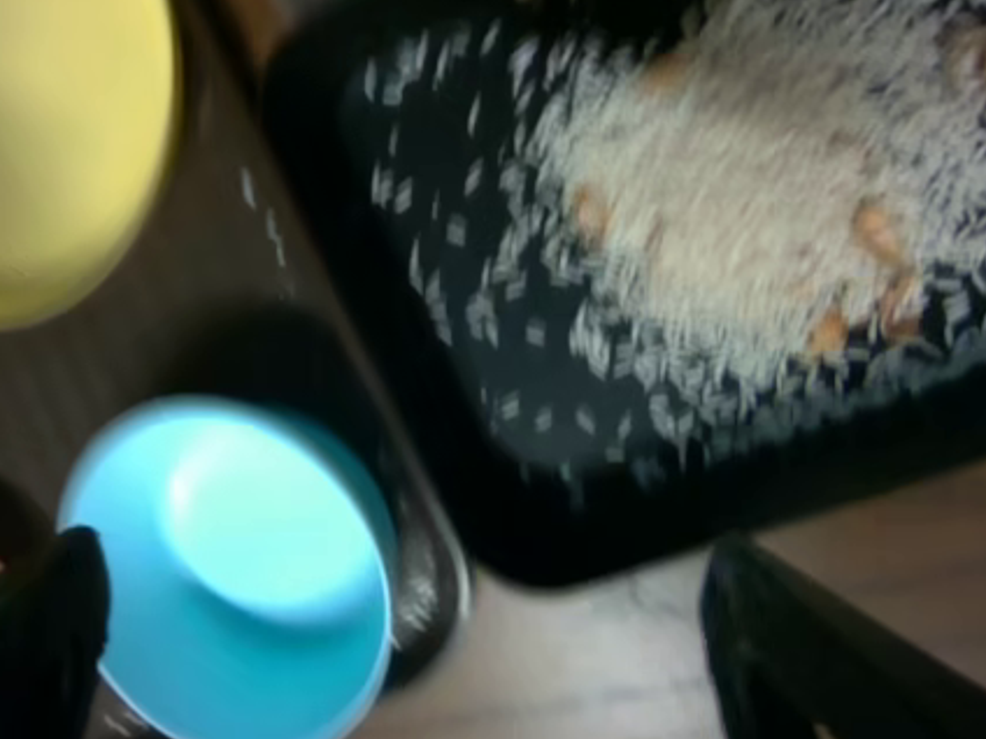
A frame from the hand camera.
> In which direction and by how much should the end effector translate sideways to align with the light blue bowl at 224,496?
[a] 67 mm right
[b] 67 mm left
[b]
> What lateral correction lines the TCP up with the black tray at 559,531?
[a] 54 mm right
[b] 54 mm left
[a]
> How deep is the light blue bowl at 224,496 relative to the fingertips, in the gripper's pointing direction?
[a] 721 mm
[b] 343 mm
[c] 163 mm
[c]
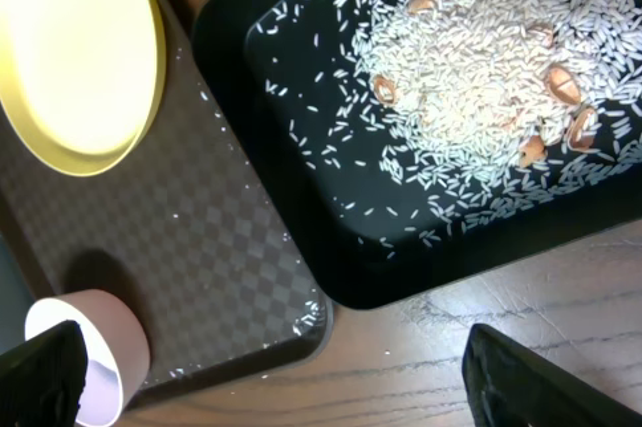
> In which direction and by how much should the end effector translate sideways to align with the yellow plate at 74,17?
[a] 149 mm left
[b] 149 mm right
[a]
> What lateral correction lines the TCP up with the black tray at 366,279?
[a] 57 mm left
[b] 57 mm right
[b]
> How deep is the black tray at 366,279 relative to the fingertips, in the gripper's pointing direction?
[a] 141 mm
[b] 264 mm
[a]
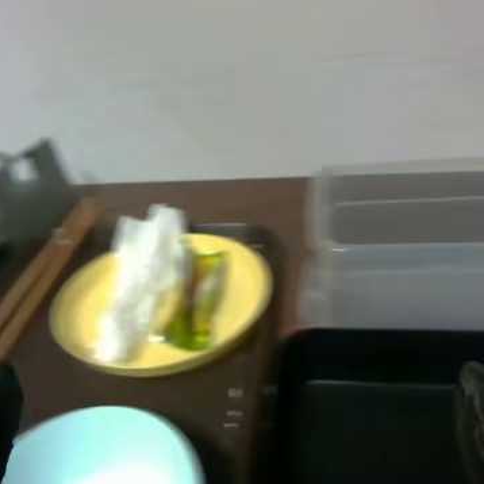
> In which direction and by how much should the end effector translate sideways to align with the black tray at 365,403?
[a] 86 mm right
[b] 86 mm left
[a]
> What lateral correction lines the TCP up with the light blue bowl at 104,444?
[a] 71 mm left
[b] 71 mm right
[a]
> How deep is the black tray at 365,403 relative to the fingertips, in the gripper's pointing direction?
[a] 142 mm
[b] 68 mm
[a]
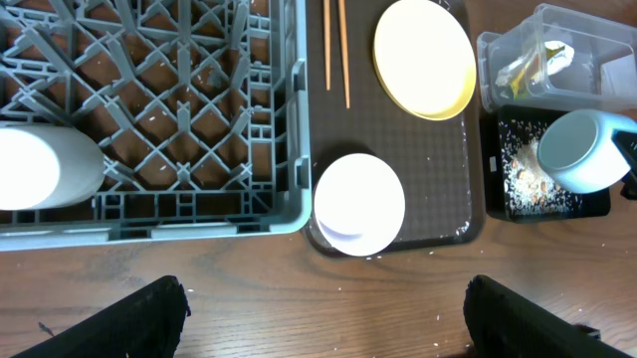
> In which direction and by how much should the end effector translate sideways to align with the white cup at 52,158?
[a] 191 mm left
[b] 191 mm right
[a]
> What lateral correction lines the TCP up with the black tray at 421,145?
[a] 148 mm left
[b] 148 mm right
[b]
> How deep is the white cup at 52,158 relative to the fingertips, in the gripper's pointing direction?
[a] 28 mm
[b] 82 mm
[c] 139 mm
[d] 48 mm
[c]
